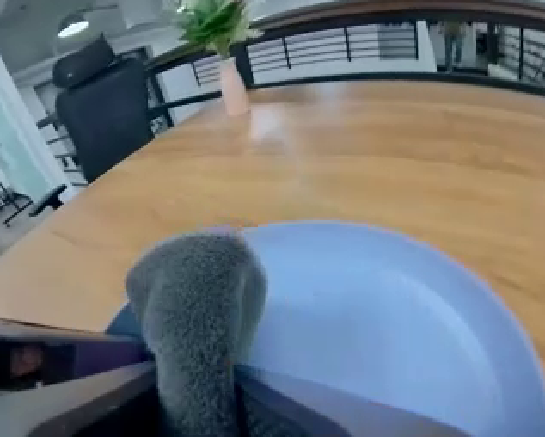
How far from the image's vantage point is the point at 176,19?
0.46m

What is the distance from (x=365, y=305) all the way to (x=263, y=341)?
71mm

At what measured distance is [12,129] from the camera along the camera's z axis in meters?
1.55

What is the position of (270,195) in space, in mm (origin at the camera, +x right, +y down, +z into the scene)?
(-2, -27, 300)

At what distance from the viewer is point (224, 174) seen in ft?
1.19

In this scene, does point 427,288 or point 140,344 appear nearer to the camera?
point 140,344

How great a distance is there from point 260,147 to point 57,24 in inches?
209.73

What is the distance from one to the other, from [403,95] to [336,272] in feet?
1.73

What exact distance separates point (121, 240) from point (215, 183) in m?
0.15

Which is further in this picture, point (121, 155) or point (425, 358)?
point (121, 155)

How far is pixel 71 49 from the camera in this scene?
320.6cm

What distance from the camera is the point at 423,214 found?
0.24 metres

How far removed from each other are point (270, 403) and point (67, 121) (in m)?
1.41

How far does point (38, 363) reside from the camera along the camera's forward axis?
0.07m

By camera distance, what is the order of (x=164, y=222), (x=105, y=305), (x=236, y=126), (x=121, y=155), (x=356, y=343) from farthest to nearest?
1. (x=121, y=155)
2. (x=236, y=126)
3. (x=164, y=222)
4. (x=105, y=305)
5. (x=356, y=343)

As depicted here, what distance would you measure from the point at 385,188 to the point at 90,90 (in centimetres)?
124.4

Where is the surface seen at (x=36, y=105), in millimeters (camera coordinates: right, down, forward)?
(-3854, -2067, 3075)

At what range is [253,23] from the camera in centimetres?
76.6

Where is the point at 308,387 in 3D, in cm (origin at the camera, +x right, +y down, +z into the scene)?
(1.5, 5.7, 8.0)

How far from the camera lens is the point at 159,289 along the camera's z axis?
92 mm

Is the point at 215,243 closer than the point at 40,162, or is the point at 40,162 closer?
the point at 215,243

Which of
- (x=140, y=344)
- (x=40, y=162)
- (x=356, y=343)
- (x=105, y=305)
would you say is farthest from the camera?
(x=40, y=162)

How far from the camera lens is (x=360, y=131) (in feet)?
1.34
